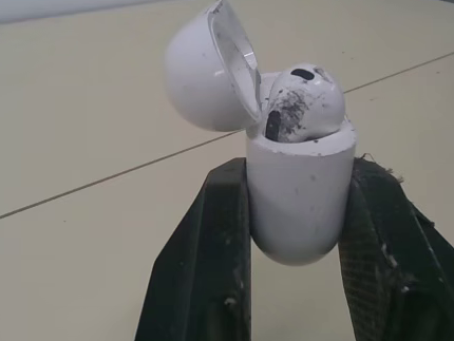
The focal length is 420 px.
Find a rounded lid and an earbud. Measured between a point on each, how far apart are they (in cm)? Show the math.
Rounded lid: at (211, 64), depth ≈ 6.6 cm
Earbud: at (305, 107), depth ≈ 7.1 cm
Offset in the image plane ≈ 1.7 cm
Depth offset = 7.1 − 6.6 = 0.5 cm
Total distance = √(offset in the image plane² + depth offset²) = √(1.7² + 0.5²) = 1.8 cm
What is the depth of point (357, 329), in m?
0.073
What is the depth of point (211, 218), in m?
0.068
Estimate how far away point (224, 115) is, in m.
0.070
